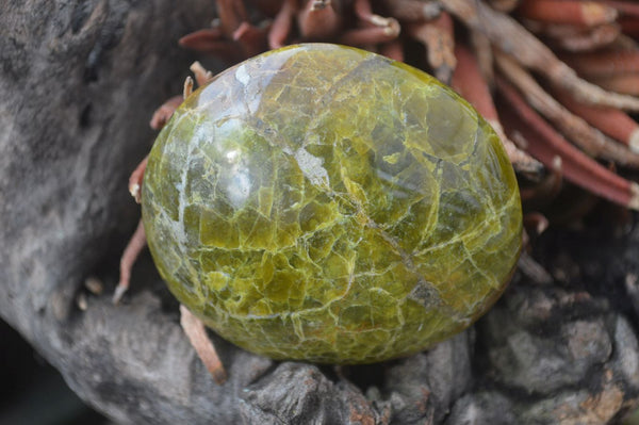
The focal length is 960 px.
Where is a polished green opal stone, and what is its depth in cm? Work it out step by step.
Location: (331, 207)
Edge pixels: (146, 181), (520, 232)
Size in pixels = √((520 - 146)² + (232 - 181)²) = 377 px
True size ≈ 6.3 cm
Distance = focal length × true size / size in pixels = 960 × 6.3 / 377 = 16.0 cm
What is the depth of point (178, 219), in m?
0.163
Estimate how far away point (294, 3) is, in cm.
19.5
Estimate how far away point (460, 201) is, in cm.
16.0
